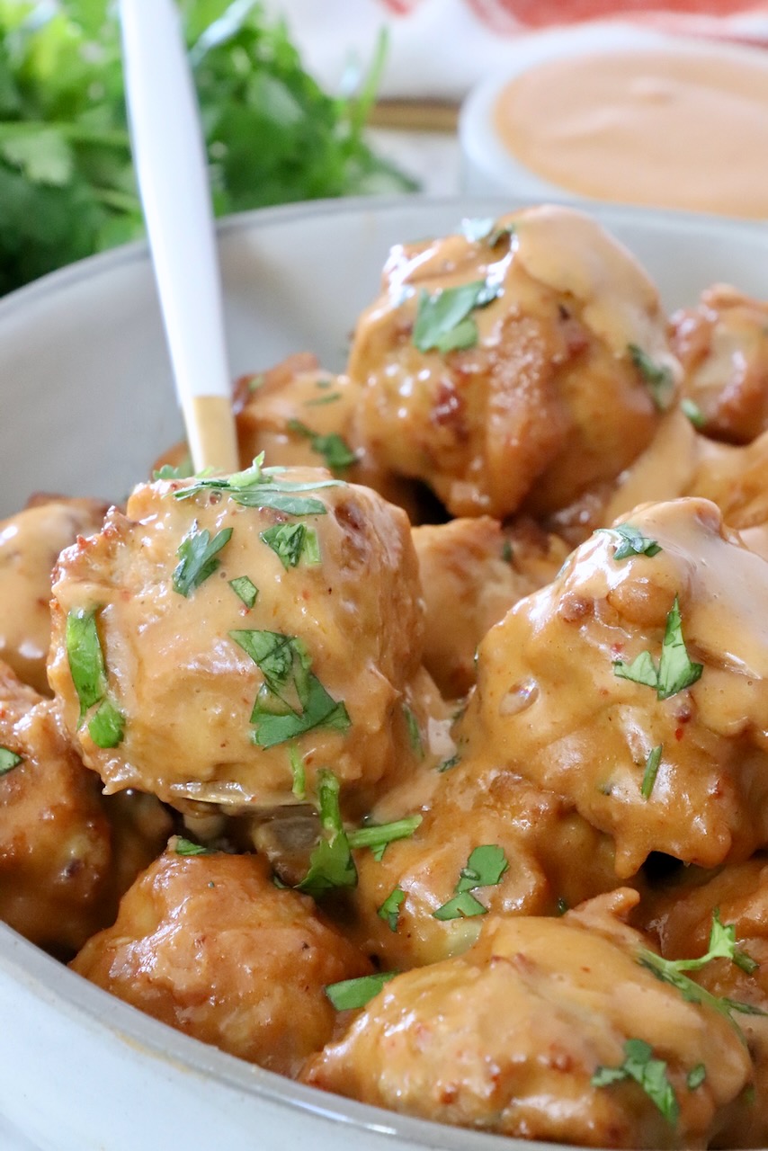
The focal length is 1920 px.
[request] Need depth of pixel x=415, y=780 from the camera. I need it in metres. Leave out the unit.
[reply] 0.217
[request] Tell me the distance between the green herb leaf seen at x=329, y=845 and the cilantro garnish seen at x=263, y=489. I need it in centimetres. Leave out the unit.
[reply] 4.0
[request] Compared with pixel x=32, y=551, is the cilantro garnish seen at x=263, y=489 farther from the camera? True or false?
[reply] False.
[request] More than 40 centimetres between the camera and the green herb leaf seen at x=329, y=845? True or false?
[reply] False.
